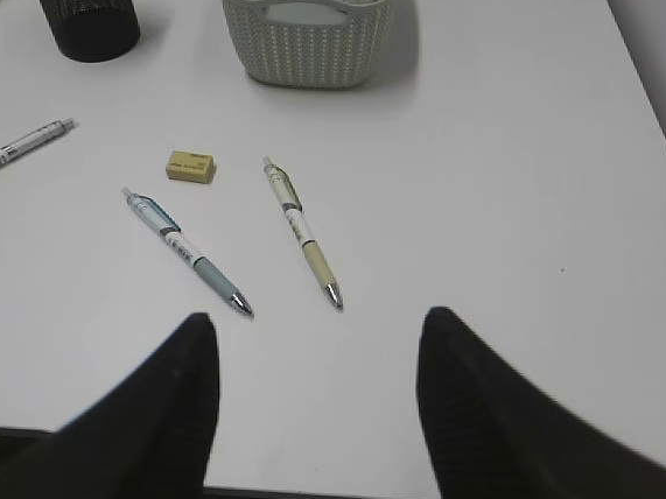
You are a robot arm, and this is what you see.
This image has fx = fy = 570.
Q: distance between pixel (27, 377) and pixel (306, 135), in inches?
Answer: 10.6 in
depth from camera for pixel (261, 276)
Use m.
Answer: 0.394 m
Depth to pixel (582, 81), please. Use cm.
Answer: 53.2 cm
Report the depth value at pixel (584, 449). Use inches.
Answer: 2.9 in
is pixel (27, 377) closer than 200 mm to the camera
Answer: no
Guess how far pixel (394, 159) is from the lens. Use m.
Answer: 0.466 m
